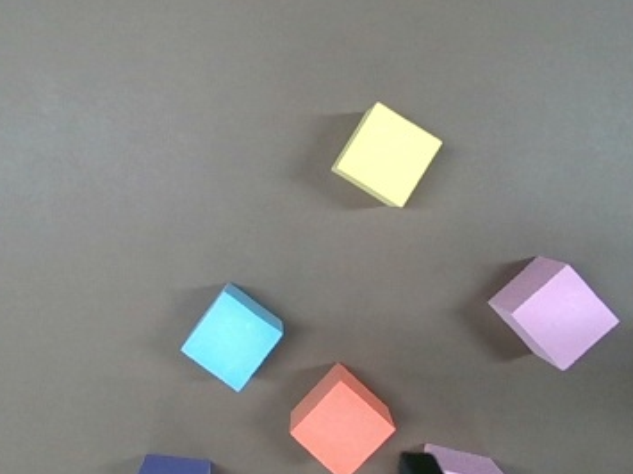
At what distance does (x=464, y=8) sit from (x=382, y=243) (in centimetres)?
21.4

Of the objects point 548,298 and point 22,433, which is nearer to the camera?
point 548,298

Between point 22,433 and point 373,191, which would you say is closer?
point 373,191

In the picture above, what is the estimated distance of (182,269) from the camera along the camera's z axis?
1.996ft

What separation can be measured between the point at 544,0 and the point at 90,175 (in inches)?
16.59

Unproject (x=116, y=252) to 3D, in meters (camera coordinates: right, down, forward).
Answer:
(-0.179, 0.014, 0.603)

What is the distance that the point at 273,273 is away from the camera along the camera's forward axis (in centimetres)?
61.4

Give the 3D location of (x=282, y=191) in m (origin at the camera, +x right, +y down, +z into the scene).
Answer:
(-0.031, -0.040, 0.609)

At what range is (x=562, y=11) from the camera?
0.613 metres

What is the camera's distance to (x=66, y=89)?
588 mm

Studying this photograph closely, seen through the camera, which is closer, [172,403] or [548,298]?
[548,298]

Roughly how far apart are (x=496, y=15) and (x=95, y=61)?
349 mm

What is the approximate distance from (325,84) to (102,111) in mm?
197

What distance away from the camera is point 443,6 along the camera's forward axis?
1.987ft

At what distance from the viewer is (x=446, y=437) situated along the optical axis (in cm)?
63.6

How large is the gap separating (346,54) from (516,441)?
1.229 ft

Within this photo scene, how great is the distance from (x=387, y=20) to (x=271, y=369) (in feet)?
1.058

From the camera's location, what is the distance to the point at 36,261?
0.598 meters

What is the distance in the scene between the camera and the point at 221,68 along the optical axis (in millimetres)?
597

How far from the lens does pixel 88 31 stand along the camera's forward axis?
58.6 cm

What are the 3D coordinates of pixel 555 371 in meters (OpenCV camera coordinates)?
(0.209, 0.119, 0.638)
